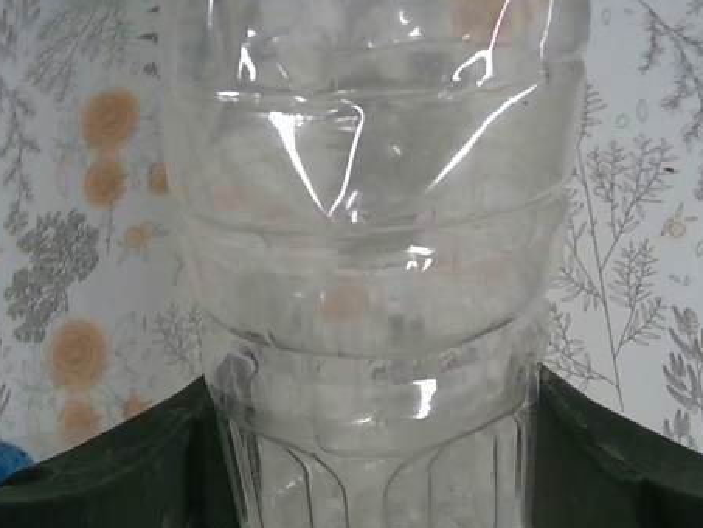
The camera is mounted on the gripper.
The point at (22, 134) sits 40.5cm from the camera.
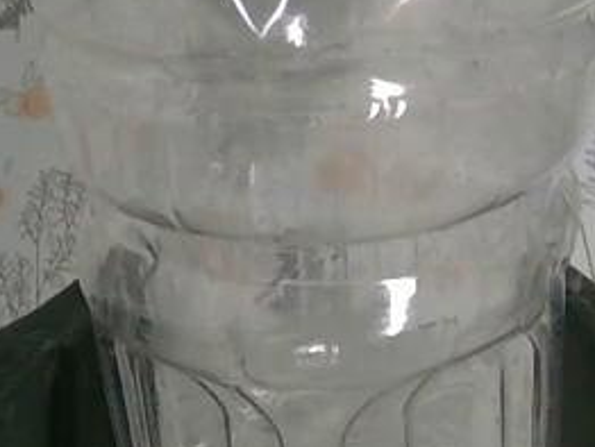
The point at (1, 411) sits 8.6cm from the camera.
